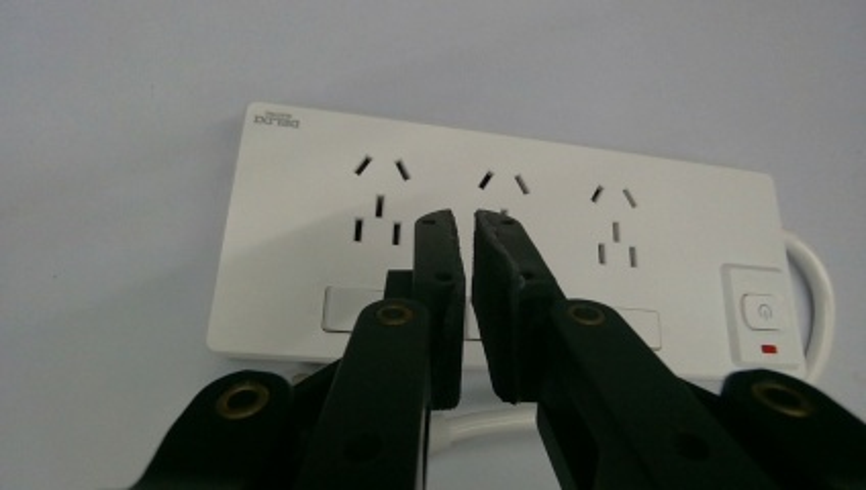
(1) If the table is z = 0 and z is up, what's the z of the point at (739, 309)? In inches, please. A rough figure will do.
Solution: It's 1 inch up.
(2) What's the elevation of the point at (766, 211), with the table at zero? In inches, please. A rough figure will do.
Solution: Its height is 1 inch.
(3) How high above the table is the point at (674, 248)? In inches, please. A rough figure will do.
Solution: It's 1 inch up.
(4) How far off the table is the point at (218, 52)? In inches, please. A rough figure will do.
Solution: It's 0 inches up.
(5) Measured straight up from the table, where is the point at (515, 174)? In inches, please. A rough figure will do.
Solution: It's 1 inch up.
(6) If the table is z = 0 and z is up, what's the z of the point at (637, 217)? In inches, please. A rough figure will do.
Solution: It's 1 inch up.
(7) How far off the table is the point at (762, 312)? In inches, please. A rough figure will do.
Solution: It's 1 inch up.
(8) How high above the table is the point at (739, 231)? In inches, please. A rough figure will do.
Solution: It's 1 inch up.
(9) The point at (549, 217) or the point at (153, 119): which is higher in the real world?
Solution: It's the point at (549, 217).
